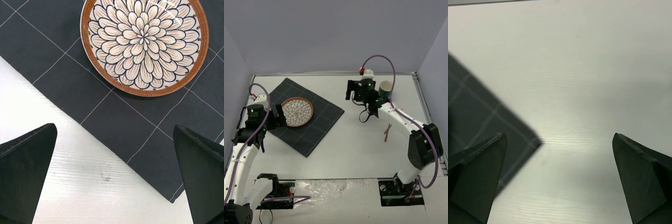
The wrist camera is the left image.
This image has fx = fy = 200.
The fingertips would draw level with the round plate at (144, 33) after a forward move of 223 millimetres.
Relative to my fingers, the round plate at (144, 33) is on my right.
